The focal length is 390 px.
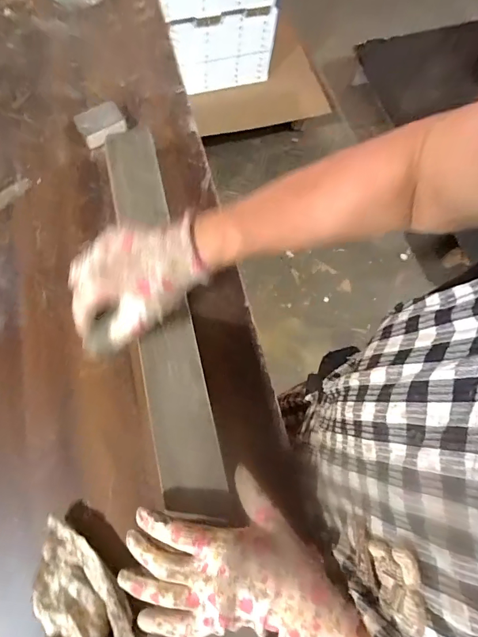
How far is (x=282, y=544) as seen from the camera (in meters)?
0.293

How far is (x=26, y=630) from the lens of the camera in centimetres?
35.1

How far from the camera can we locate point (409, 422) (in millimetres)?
232

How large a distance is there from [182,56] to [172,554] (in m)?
1.709

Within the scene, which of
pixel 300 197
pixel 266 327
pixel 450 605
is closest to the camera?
pixel 450 605

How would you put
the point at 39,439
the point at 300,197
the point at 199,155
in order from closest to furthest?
the point at 300,197 → the point at 39,439 → the point at 199,155

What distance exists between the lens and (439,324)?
24.5 centimetres

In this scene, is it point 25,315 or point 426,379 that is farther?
point 25,315

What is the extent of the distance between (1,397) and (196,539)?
1.042ft

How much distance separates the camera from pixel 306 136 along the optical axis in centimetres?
170.0

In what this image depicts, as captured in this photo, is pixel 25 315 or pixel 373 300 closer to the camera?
pixel 25 315

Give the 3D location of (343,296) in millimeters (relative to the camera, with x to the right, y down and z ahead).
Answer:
(361, -59, 1460)

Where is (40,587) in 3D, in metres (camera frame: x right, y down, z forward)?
(-0.205, 0.279, 0.349)

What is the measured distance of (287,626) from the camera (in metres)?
0.268

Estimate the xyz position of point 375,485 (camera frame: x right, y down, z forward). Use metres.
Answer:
(0.087, 0.111, 0.253)

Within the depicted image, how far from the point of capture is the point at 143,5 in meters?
0.789

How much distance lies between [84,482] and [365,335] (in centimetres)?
119.6

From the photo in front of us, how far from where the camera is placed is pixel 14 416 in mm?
441

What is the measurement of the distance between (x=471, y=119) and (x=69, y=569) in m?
0.519

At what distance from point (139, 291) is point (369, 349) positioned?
0.188m

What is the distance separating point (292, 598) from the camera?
26.9 centimetres

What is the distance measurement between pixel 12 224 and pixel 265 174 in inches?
51.98

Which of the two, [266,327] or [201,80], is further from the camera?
[201,80]
